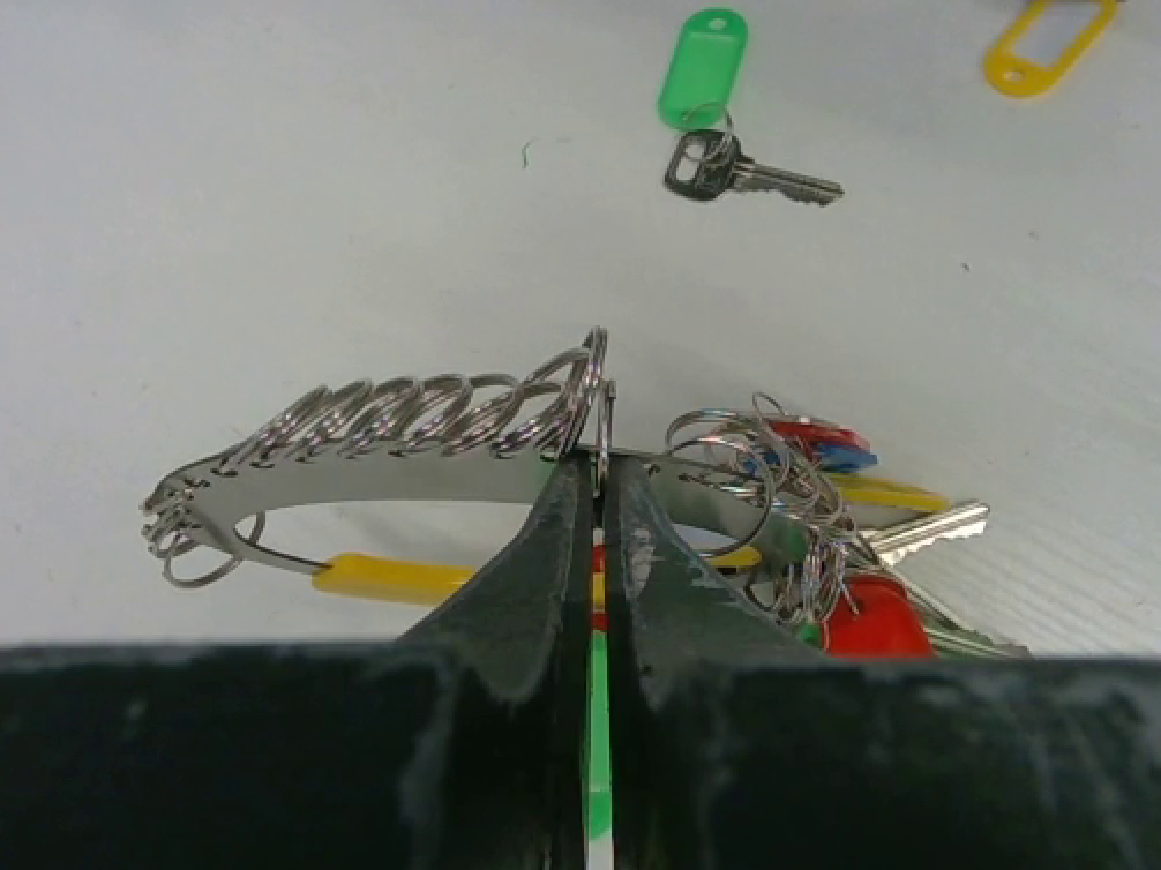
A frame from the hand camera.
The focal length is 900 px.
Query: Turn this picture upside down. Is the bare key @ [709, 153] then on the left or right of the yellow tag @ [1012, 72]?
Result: right
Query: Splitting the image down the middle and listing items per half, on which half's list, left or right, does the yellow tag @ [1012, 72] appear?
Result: right
